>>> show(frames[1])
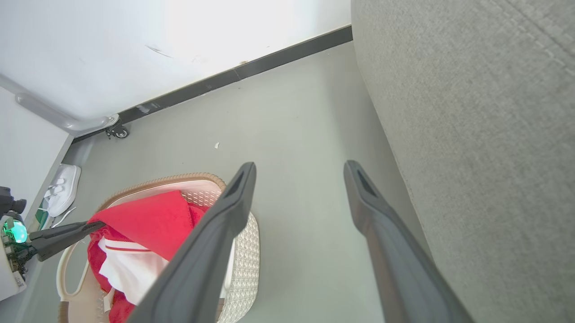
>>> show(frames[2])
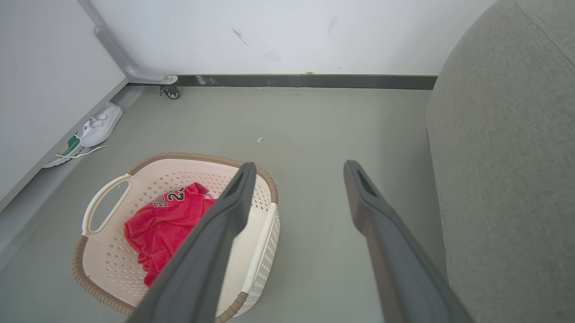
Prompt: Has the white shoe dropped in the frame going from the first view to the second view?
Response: no

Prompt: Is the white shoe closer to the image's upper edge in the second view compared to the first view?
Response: yes

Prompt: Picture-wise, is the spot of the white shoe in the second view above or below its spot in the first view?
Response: above

